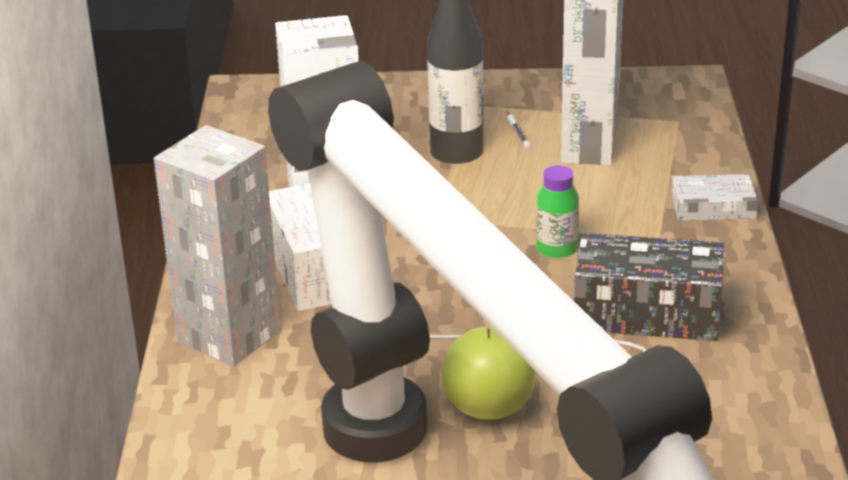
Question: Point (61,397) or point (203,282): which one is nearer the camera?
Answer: point (203,282)

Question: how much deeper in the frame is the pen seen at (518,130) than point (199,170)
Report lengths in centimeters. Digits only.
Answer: 44

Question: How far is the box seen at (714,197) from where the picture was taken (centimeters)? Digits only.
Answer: 178

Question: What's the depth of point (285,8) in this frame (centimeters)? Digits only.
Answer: 387

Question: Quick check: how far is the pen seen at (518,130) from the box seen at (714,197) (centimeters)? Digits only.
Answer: 26

